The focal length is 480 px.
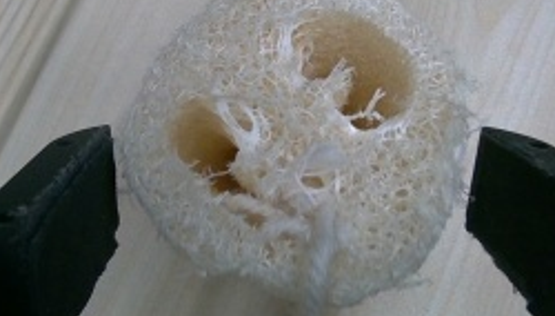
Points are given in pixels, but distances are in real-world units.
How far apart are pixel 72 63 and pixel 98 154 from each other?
93 mm

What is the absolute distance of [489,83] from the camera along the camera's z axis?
0.170 metres

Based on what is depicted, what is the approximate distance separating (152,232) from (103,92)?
0.051 meters

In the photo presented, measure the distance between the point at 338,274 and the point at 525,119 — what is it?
0.407 feet

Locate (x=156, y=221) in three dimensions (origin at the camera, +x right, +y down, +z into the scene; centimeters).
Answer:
(-2.0, 1.1, 8.1)

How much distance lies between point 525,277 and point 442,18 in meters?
0.112

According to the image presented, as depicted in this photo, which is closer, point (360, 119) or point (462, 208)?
point (360, 119)

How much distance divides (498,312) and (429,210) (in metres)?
0.101

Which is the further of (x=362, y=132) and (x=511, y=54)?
(x=511, y=54)

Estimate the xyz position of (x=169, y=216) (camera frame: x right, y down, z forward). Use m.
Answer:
(-0.018, 0.010, 0.079)

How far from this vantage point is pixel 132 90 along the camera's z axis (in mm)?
164

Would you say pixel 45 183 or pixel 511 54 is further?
pixel 511 54

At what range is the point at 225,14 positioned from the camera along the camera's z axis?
0.091m

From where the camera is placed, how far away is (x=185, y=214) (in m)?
0.078

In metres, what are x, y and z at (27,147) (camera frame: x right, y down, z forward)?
(-0.085, -0.003, 0.159)

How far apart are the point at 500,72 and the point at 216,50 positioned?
0.398 feet

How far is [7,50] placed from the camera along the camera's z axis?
16.4cm

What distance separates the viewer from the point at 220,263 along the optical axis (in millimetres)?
76

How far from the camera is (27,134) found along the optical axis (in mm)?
160

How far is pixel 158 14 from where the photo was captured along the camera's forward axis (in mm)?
168

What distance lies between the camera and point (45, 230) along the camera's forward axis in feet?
0.222
